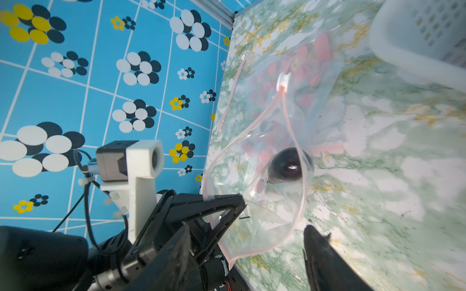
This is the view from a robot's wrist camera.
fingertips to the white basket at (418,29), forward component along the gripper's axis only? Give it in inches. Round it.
6 in
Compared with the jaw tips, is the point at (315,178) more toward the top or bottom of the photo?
top
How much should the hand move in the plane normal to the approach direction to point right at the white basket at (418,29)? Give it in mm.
190 mm to the right, then 112 mm up
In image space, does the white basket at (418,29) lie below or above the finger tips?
above
